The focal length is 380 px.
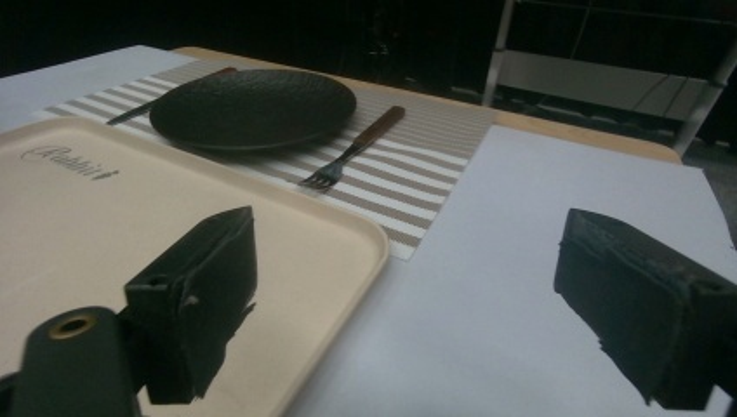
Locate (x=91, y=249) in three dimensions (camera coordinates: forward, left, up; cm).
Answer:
(24.6, 18.1, -2.6)

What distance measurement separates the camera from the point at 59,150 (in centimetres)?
34.3

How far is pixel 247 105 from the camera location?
1.385 ft

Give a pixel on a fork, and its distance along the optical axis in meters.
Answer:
(350, 152), 0.355 meters

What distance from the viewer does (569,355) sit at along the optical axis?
198mm

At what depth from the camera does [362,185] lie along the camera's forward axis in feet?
1.042

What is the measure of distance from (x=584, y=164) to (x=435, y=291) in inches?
9.04

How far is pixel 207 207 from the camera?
0.283 meters

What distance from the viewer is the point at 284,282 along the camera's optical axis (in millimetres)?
230

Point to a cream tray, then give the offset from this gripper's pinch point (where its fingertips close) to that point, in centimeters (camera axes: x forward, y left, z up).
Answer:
(105,216), offset (15.9, 19.9, 0.3)

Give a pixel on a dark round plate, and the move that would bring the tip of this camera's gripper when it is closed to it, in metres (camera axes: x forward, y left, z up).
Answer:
[254,108], offset (0.303, 0.133, 0.120)

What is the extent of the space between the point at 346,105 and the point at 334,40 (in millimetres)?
1290

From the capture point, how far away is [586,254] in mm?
85

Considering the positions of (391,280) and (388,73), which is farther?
(388,73)

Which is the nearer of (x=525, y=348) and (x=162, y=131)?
(x=525, y=348)

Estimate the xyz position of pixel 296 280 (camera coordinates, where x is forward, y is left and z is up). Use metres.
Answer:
(0.231, 0.043, -0.043)

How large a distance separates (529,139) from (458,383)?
29.1 cm

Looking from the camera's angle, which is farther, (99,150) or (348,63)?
(348,63)

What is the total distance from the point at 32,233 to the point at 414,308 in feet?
0.861

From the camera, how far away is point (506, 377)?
7.38 inches
